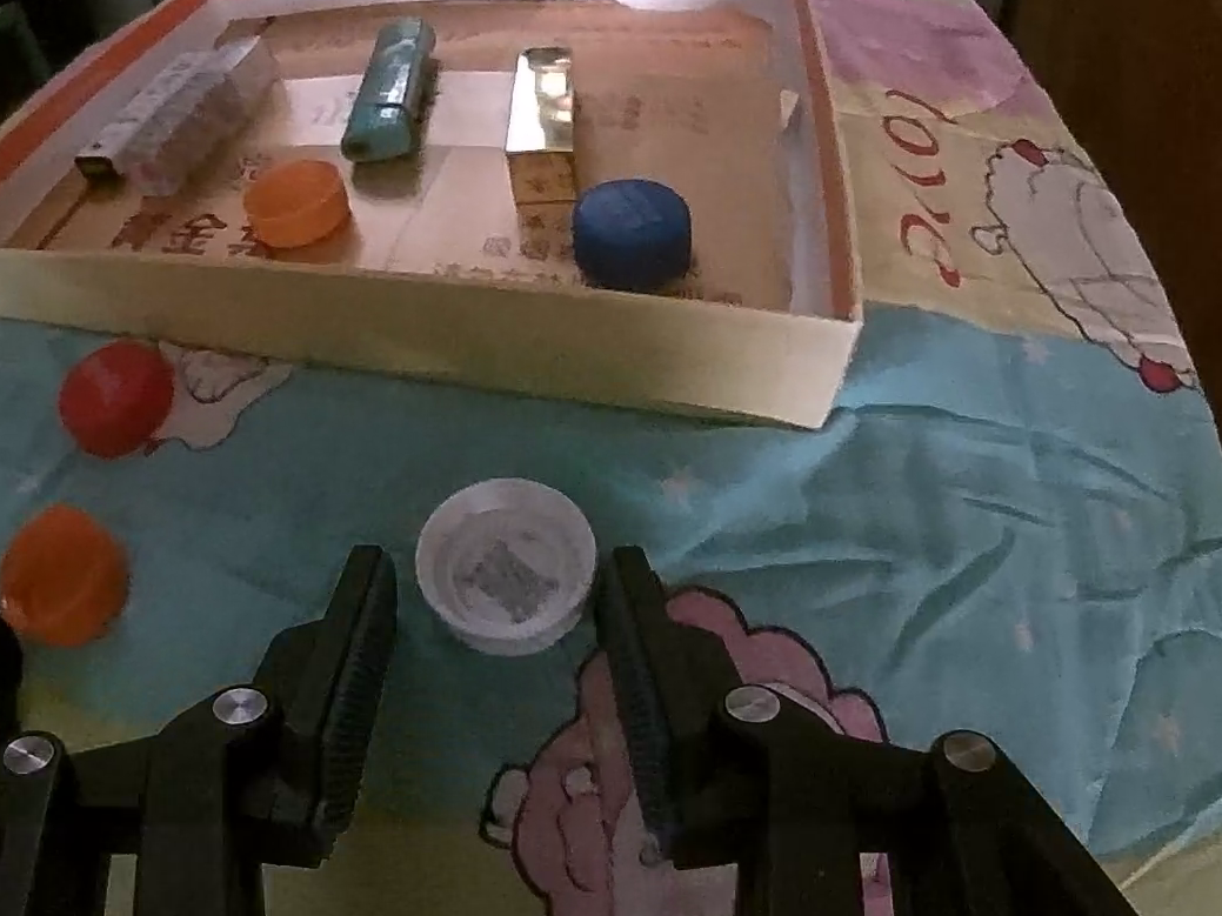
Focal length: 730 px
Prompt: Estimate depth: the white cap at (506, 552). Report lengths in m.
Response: approx. 0.124 m

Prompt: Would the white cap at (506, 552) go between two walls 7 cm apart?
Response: yes

